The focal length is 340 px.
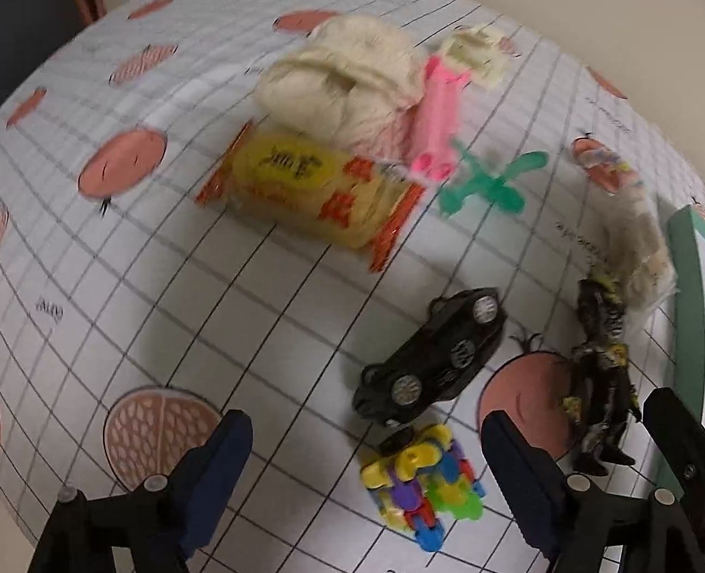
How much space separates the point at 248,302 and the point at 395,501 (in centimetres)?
10.5

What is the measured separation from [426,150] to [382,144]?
0.126ft

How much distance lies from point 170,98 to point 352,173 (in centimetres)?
17.4

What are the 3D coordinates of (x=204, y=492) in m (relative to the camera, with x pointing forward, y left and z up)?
(0.066, 0.037, -0.049)

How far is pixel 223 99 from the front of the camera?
0.199 meters

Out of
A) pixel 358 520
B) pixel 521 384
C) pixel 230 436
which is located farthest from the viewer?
pixel 521 384

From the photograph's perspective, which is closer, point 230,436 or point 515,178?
point 230,436

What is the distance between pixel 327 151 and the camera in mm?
152

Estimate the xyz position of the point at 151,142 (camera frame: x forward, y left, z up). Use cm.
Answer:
(18.3, 13.5, 10.1)

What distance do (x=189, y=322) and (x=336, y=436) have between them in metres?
0.085

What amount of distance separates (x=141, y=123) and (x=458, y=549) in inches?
12.79

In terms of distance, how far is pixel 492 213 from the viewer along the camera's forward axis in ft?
0.586

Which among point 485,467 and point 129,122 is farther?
point 129,122

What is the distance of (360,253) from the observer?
0.162 metres

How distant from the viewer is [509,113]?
21.6 cm

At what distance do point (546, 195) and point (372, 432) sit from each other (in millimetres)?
181

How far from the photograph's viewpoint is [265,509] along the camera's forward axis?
11.8 centimetres

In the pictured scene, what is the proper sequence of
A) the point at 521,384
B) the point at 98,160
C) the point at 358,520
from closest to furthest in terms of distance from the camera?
the point at 358,520 → the point at 521,384 → the point at 98,160

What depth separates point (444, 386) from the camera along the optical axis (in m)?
0.116

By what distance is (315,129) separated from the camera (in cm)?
16.9

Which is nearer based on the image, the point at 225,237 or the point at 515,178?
the point at 225,237

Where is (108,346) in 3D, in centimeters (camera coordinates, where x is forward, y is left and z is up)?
(13.7, 12.4, -2.6)

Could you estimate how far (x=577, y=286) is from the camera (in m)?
0.168
